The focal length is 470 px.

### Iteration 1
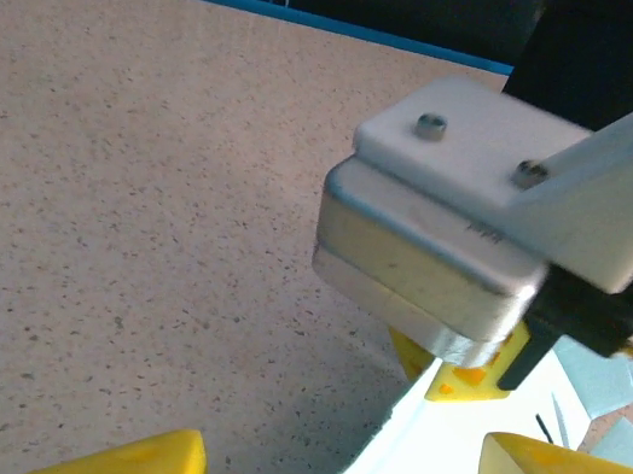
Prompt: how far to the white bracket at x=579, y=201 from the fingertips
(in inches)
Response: From the end effector fingertips to the white bracket at x=579, y=201 it is 2.5 in.

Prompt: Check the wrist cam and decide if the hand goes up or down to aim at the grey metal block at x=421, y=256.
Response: In the gripper's camera frame, the direction toward the grey metal block at x=421, y=256 is up.


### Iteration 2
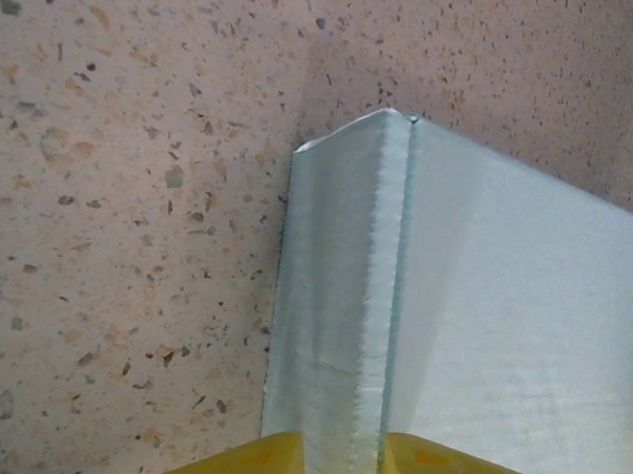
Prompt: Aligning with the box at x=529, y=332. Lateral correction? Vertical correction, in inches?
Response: The horizontal and vertical correction to target the box at x=529, y=332 is 2.0 in to the right and 0.2 in up.

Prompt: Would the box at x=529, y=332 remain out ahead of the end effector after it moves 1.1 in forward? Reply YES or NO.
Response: YES


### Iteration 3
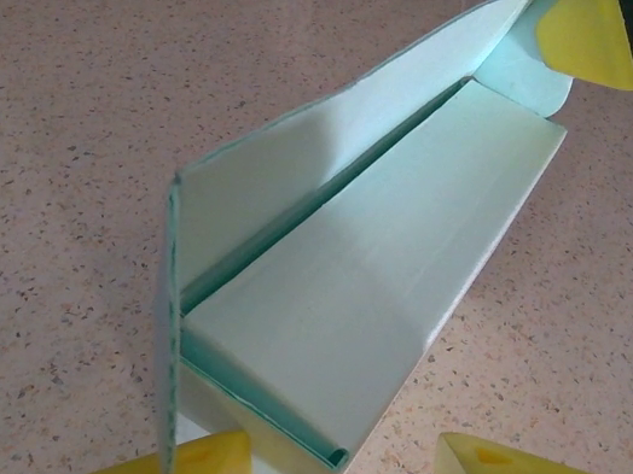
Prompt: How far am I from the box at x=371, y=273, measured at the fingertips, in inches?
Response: From the fingertips, the distance to the box at x=371, y=273 comes to 1.5 in.

